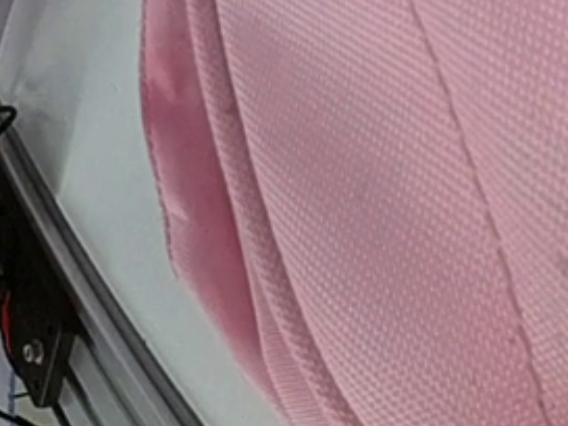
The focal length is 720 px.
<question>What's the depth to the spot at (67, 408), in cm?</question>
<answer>Maybe 37.4 cm.</answer>
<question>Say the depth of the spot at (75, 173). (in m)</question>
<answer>Looks like 0.393 m.</answer>
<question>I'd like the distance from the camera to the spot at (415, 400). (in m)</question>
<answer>Estimated at 0.077 m.</answer>
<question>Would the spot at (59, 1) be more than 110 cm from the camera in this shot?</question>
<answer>No</answer>
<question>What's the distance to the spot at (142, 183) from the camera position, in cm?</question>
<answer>Somewhere near 33.6 cm.</answer>
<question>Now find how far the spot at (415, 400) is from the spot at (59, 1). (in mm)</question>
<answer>Around 420 mm.</answer>
